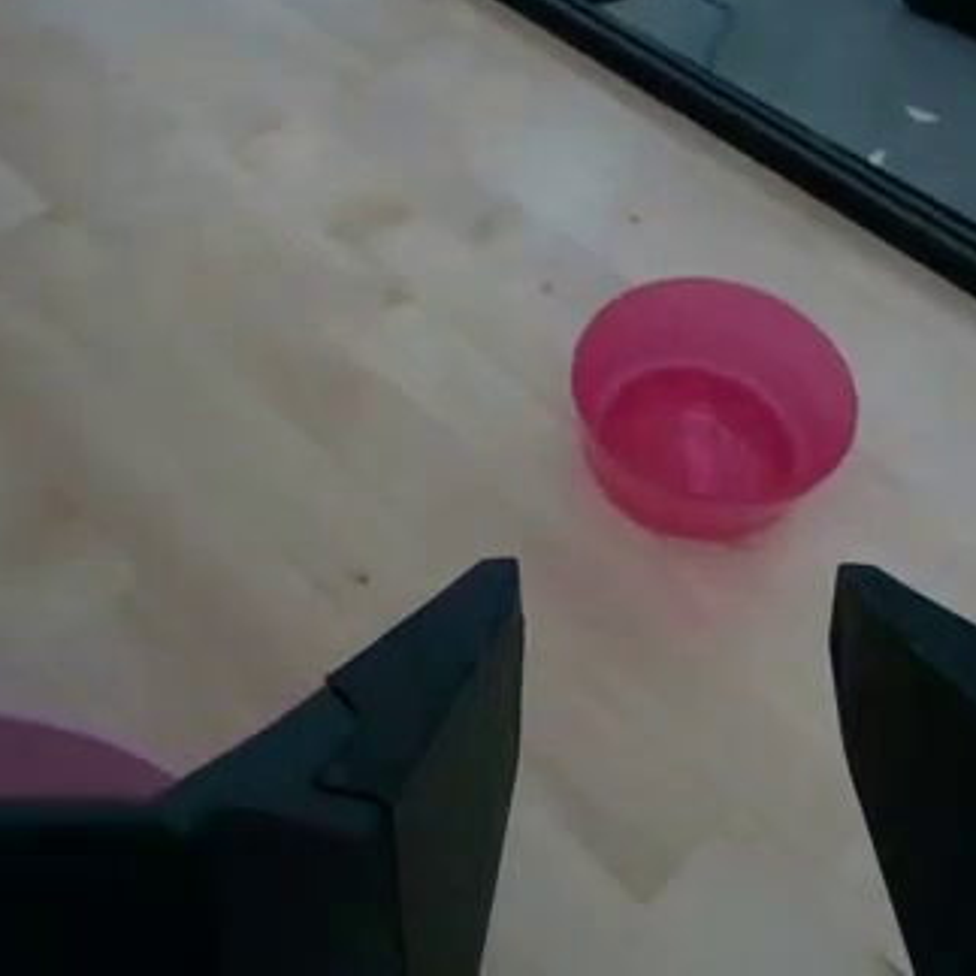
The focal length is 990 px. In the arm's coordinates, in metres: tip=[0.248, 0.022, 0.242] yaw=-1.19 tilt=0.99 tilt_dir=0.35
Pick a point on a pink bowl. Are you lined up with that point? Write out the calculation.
Pink bowl: at (714, 397)
Going straight down, the gripper lands at: (572, 966)
Error right in the picture ≈ 0.062 m
Error up in the picture ≈ 0.231 m
Picture right, in the arm's axes = (cos(yaw), sin(yaw)) = (cos(-1.19), sin(-1.19)) = (0.372, -0.928)
Picture up, in the arm's axes = (-sin(yaw), cos(yaw)) = (0.928, 0.372)
Move = error right · picture right + error up · picture up = 0.062 · (0.372, -0.928) + 0.231 · (0.928, 0.372) = (0.237, 0.028) m
Goal = tip + move = (0.248, 0.022) + (0.237, 0.028) = (0.485, 0.050) m
Distance to move = √(0.237² + 0.028²) = 0.239 m
Lined up (within 0.02 m)? 0.239 ≥ 0.02, so no
